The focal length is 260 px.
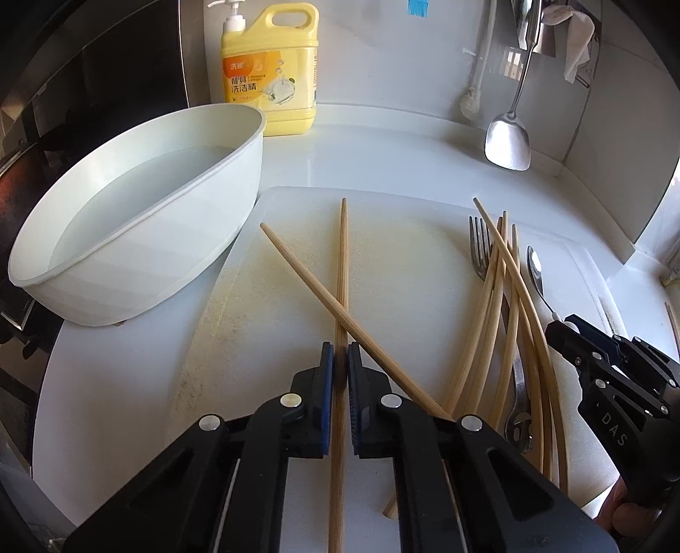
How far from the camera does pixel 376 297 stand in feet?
0.513

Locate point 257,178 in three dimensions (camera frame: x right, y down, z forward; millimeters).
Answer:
(-67, -87, 193)

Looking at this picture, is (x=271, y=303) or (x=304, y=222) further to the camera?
(x=304, y=222)

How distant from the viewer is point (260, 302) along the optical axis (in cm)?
15.0

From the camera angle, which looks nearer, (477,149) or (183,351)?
(183,351)

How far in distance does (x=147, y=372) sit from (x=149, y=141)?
12.19 inches

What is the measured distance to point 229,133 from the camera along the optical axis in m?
0.250

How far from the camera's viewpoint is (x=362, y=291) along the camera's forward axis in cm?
15.9

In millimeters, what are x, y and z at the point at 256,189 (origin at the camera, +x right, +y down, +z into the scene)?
(-71, -80, 201)

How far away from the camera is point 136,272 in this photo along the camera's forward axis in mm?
113

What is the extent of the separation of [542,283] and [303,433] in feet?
0.711

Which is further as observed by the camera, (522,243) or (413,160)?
(413,160)

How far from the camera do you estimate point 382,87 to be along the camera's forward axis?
34.2 centimetres

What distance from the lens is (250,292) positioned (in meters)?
0.154

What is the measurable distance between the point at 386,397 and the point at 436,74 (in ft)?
1.561

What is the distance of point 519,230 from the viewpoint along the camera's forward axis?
217mm

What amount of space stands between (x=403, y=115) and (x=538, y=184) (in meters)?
0.273
